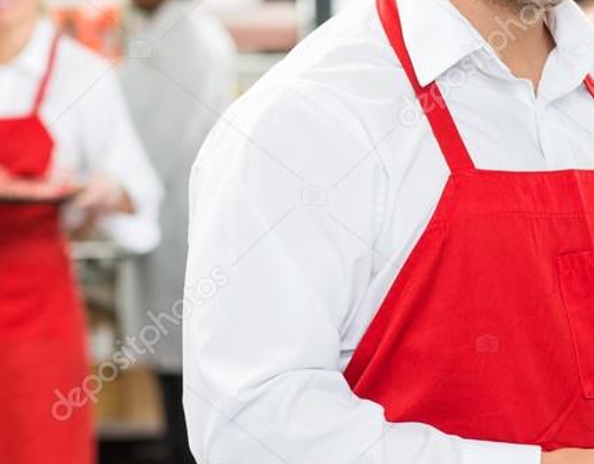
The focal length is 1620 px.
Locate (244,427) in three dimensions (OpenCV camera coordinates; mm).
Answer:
(-50, 187, 1582)

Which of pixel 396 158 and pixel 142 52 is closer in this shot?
pixel 396 158

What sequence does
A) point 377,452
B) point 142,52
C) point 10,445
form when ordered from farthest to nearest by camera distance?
point 142,52 > point 10,445 > point 377,452

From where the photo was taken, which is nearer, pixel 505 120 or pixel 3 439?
pixel 505 120

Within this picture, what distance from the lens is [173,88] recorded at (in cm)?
587

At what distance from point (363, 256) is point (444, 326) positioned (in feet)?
0.35

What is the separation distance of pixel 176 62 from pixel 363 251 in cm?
428

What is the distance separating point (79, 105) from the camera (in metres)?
4.02

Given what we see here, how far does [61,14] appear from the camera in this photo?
7.69 metres

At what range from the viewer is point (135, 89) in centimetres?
597

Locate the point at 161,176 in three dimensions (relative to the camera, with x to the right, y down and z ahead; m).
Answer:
(-0.48, -0.20, 5.88)

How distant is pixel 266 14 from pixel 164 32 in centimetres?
156

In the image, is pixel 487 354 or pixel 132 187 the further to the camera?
pixel 132 187

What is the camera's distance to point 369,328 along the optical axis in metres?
1.68

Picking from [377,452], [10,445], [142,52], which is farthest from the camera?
[142,52]

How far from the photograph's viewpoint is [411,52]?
1708 mm

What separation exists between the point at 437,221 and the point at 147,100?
14.3 feet

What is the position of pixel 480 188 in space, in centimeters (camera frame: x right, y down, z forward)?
(19, -4, 165)

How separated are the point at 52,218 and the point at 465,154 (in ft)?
7.98

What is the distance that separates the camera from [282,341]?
1.59 meters

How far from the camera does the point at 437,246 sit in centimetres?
163

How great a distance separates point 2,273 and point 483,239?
7.97ft

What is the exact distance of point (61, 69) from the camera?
404cm
